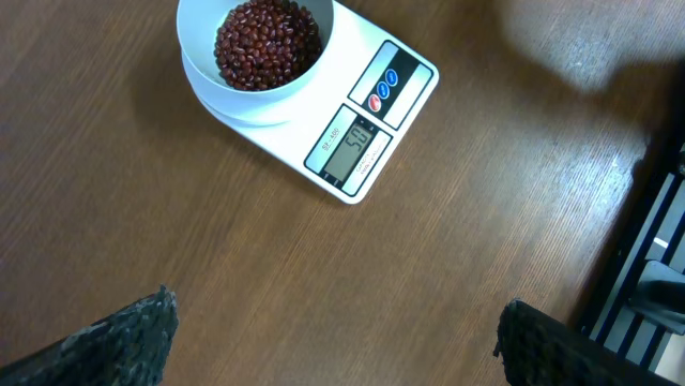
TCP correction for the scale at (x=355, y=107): right by 1.2 cm, up by 0.3 cm
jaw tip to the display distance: 23.4 cm
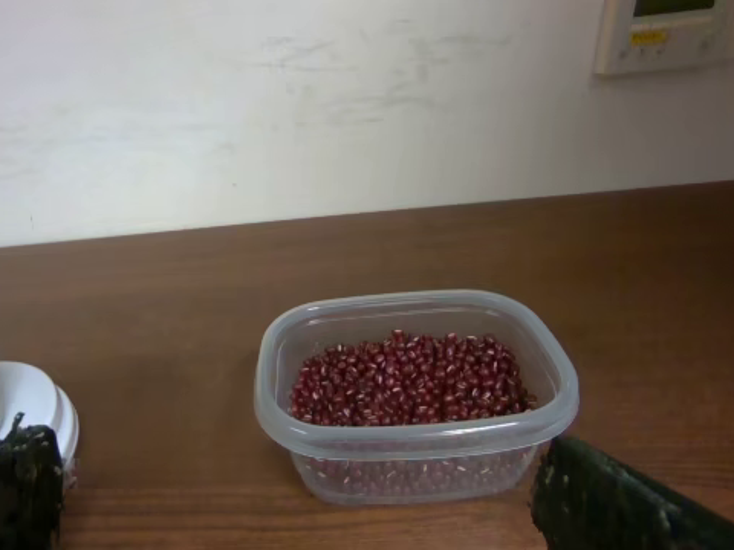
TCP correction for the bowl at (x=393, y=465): right by 4.1 cm, down by 11.1 cm
